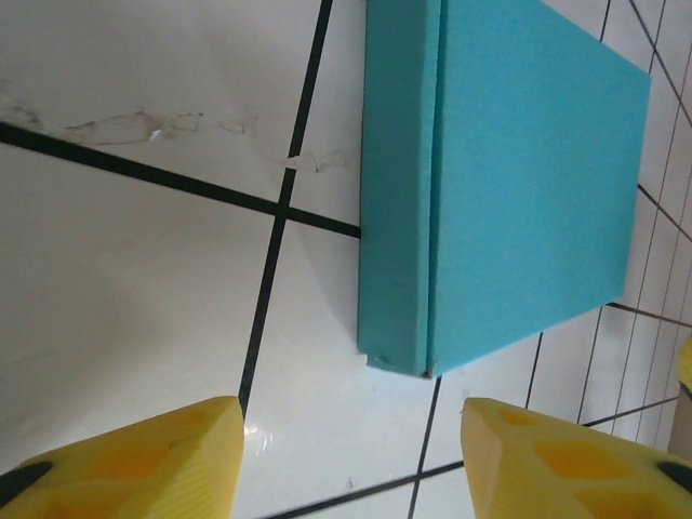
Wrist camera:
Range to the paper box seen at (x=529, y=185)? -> 6.4 inches
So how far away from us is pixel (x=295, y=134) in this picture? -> 5.0 inches
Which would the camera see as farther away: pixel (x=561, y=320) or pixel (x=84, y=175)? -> Pixel (x=561, y=320)
